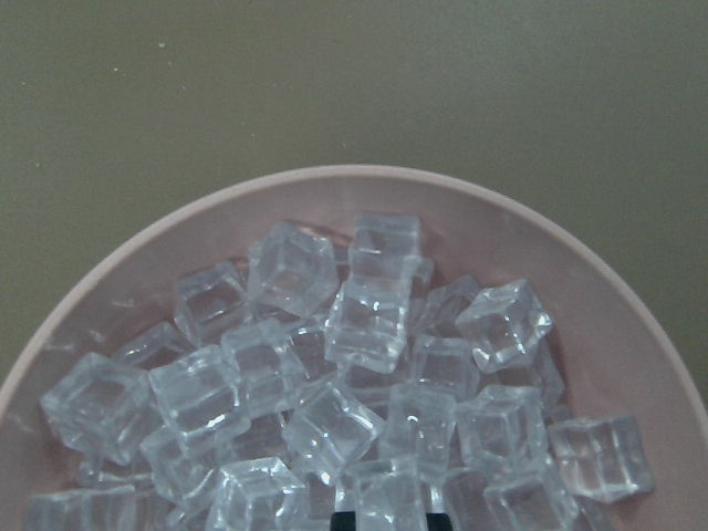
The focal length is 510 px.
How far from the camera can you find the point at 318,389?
17.3cm

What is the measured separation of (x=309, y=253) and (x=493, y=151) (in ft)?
0.445

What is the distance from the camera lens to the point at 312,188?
0.527 ft

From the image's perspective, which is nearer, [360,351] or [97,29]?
[360,351]

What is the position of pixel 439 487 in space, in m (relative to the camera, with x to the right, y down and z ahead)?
(0.028, 0.072, 0.169)

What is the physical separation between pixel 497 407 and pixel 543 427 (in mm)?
19

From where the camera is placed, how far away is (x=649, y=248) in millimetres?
260

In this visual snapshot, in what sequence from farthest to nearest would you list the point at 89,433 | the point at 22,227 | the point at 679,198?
the point at 679,198 > the point at 22,227 > the point at 89,433

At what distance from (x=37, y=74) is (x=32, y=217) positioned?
72 millimetres

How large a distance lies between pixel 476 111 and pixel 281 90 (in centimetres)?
10.0

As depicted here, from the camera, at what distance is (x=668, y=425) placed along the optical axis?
16.2 centimetres

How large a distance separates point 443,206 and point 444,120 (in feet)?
0.374

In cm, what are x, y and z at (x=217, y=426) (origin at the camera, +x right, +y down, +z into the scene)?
(-4.3, 5.0, 16.2)

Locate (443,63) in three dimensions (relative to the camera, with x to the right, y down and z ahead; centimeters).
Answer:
(4.6, -10.7, 26.8)

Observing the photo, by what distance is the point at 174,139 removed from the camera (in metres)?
0.249

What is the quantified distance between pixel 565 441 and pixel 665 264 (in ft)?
0.439

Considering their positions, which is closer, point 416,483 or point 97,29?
point 416,483

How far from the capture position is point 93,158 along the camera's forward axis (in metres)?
0.244

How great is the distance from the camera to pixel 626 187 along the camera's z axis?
0.868ft

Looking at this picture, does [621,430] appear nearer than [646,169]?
Yes

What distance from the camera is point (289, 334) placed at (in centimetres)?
17.4

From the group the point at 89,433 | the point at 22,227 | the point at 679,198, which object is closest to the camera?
the point at 89,433

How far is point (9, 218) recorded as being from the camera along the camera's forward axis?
0.236 metres
